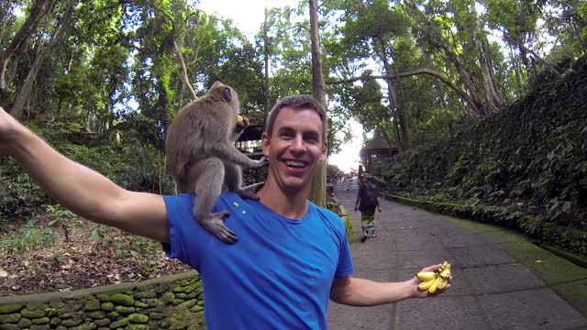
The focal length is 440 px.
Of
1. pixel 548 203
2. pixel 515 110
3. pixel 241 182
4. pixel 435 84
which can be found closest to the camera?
pixel 241 182

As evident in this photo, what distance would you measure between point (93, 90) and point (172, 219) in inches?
699

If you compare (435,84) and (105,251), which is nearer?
(105,251)

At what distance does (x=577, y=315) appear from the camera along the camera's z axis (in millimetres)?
4328

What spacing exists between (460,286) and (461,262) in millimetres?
1165

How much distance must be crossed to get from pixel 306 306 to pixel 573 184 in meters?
7.43

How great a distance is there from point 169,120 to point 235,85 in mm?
4757

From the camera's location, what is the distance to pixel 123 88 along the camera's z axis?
18250 millimetres

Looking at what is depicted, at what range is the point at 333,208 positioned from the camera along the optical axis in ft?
37.9

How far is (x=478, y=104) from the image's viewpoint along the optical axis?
56.5ft

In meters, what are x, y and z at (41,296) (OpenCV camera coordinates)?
(-2.73, 1.43, 4.77)

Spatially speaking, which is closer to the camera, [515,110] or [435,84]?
[515,110]

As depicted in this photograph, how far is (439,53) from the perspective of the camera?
1945 centimetres

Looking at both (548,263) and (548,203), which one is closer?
(548,263)

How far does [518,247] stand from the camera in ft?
23.4

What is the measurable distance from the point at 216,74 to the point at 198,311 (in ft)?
49.0

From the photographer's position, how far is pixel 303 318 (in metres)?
1.39

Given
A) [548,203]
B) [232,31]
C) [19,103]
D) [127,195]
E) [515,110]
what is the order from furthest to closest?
1. [232,31]
2. [515,110]
3. [19,103]
4. [548,203]
5. [127,195]

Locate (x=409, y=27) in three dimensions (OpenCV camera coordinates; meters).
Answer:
(5.19, -6.18, 19.67)

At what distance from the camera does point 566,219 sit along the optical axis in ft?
23.3

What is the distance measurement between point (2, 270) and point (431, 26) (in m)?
15.7

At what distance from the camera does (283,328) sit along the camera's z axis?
135cm

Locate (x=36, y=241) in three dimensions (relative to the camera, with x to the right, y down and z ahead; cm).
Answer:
(-352, 105, 601)
